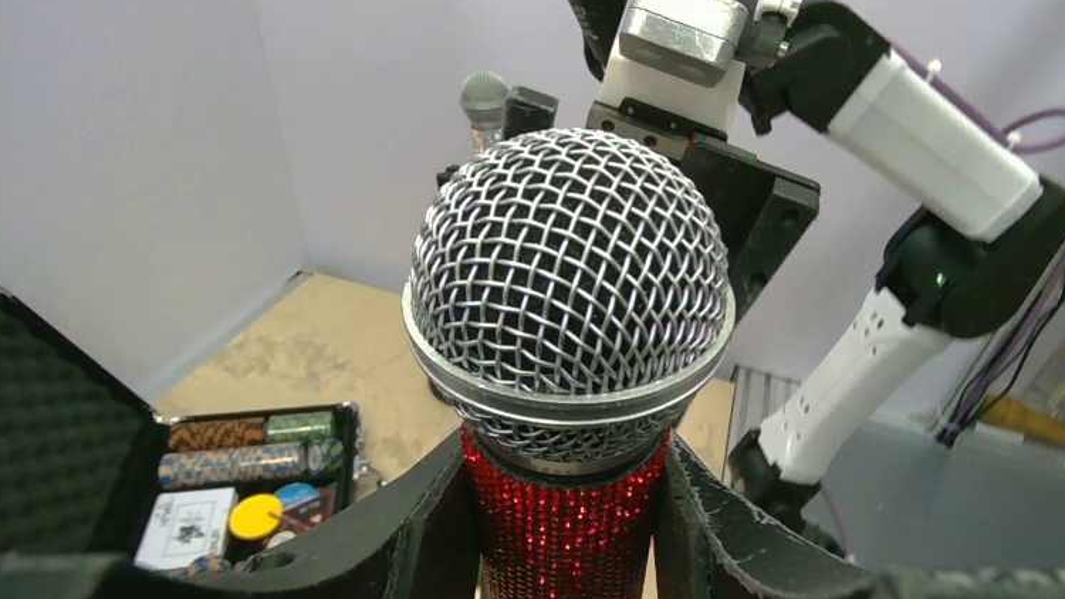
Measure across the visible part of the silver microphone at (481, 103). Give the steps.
Actual size ≈ 7.6 cm
Opposite edges: (474, 147), (488, 71)
Apparent size = √((488 − 474)² + (147 − 71)²) = 77 px
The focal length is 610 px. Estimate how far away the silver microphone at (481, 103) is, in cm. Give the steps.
Distance = focal length × actual size / apparent size = 610 × 7.6 / 77 = 60.2 cm
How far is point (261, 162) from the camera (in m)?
0.878
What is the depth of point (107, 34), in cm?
62.7
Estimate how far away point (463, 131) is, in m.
0.824
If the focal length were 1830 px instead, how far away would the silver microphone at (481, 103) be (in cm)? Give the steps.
Distance = focal length × actual size / apparent size = 1830 × 7.6 / 77 = 180.6 cm
